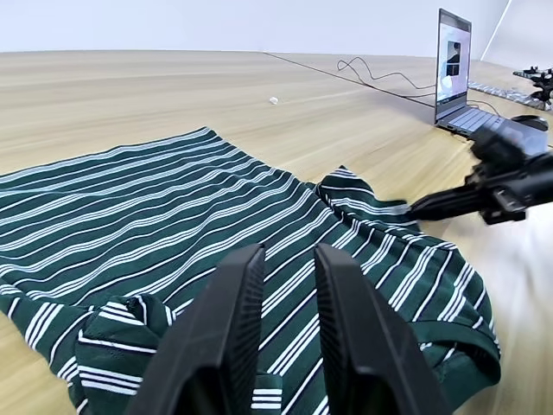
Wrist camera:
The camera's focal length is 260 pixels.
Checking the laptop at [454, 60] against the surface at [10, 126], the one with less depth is the surface at [10, 126].
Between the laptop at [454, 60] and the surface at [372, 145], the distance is 32cm.
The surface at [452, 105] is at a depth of 60cm.
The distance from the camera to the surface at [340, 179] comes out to 31cm.
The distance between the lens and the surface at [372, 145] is 45cm.
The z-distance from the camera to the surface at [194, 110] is 47cm.
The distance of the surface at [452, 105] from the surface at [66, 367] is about 76cm.
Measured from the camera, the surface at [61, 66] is 52cm away.
